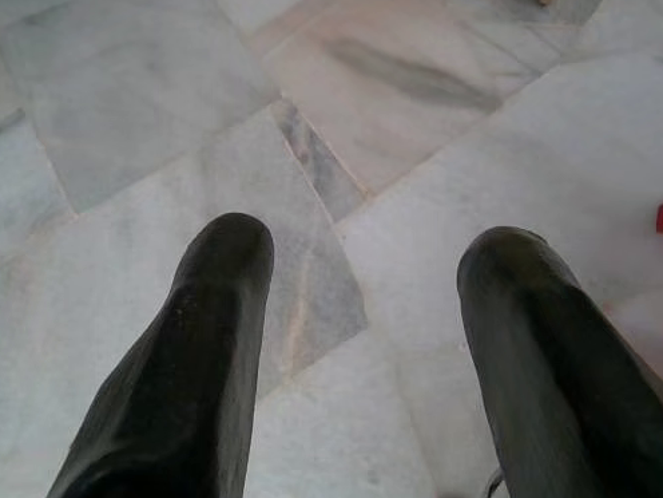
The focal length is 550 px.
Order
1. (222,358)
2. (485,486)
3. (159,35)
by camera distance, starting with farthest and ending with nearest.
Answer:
(159,35) → (485,486) → (222,358)

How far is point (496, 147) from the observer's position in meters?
0.696

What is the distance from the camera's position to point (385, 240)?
0.661 meters

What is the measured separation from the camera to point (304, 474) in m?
0.576

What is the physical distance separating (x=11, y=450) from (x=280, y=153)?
1.550 feet

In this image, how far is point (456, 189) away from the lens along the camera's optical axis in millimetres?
678

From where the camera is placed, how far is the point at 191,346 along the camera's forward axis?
64mm

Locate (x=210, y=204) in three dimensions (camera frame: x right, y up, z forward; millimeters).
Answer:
(-157, 58, 696)

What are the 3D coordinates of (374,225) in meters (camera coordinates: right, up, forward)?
(0.053, 0.030, 0.668)

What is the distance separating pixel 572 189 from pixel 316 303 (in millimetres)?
349

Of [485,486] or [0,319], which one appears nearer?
[485,486]

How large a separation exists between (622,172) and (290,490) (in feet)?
1.795

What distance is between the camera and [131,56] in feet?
2.608

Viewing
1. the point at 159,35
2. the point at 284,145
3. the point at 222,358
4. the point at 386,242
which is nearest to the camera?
the point at 222,358

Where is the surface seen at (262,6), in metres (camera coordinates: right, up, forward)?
(-0.105, 0.369, 0.805)

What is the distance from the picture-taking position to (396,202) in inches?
26.66

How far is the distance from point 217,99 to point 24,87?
30.2cm

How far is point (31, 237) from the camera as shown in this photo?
0.702 metres

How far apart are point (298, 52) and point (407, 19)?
0.167 m

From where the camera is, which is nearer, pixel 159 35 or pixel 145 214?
pixel 145 214

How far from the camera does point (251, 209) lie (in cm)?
68.6

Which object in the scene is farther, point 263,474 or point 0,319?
point 0,319

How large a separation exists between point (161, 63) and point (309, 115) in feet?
0.806
